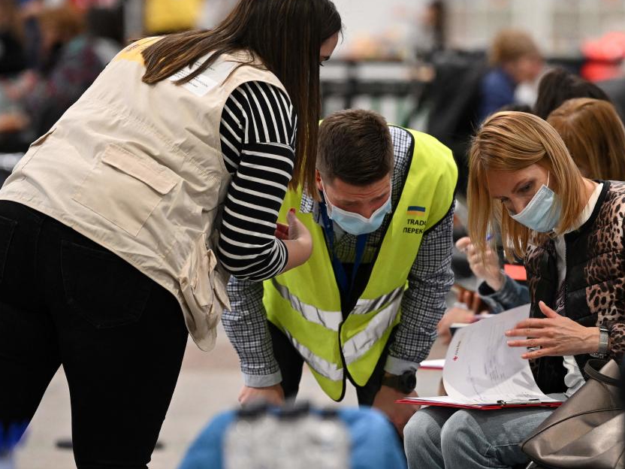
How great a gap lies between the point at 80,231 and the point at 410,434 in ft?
4.59

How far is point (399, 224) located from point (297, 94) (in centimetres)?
108

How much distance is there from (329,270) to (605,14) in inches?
1166

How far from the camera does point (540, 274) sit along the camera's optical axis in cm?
642

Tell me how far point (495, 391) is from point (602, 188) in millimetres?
508

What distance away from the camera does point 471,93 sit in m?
17.9

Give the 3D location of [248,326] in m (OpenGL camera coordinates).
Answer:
(-0.15, -0.22, -6.87)

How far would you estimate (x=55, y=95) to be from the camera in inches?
687

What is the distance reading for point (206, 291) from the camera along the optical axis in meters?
5.51

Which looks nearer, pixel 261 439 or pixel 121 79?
pixel 261 439

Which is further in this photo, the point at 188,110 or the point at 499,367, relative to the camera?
the point at 499,367

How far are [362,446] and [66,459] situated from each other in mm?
5746

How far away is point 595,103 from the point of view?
7.21m

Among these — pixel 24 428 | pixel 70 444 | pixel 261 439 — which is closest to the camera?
pixel 261 439

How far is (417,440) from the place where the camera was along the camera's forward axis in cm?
640

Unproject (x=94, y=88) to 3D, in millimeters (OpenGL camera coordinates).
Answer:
(-426, 285, -5587)

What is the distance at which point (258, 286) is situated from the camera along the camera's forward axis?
273 inches

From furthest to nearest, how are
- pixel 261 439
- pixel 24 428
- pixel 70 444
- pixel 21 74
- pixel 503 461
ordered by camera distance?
pixel 21 74 → pixel 70 444 → pixel 503 461 → pixel 24 428 → pixel 261 439

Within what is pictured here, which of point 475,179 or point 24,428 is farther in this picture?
point 475,179

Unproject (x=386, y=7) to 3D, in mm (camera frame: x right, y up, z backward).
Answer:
(959, 2944, -37072)

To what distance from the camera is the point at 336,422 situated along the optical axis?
351 centimetres

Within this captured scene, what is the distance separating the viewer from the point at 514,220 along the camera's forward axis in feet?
21.2

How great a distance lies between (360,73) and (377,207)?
25418mm
